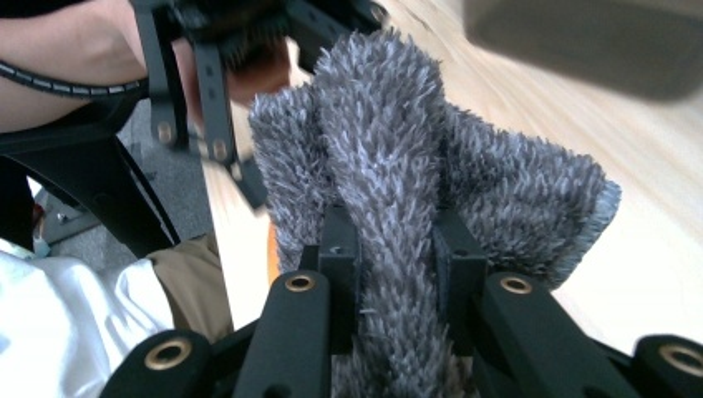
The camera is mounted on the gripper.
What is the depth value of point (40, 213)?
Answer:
126.2 centimetres
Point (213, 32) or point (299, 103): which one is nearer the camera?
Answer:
point (299, 103)
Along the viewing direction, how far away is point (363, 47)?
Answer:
8.2 centimetres
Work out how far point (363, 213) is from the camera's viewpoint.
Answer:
8.3 centimetres
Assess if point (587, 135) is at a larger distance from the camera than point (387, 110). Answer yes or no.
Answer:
yes
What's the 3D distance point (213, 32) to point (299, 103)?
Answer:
9.2 centimetres
